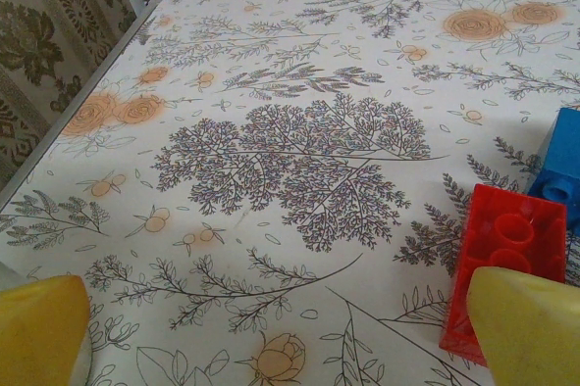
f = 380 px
### If the gripper is at the image centre, which way, left or right, must it move in the image to reach the red brick near (500, 259)?
Options: right | left
right

### With pixel x growing to the right, is the gripper's x-coordinate smaller or larger than the blue brick near (561, 166)'s in the camera image?
Options: larger | smaller
smaller

### If the image were mirrored left to right before planning, on which side, right or left, would the red brick near (500, 259) appear?
Options: left | right
left

